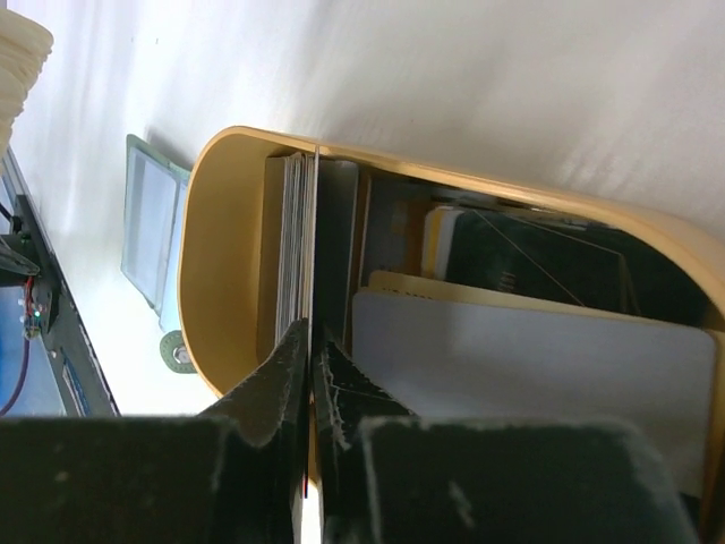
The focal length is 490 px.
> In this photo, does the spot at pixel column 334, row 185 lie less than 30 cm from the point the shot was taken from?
yes
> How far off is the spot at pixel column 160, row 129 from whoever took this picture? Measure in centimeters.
around 30.5 cm
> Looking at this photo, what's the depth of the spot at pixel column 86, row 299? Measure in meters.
around 0.437 m
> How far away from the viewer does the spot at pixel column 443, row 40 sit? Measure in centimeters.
around 16.0 cm
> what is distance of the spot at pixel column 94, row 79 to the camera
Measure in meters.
around 0.384 m
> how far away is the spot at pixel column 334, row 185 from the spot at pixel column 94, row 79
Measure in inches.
around 13.6 in
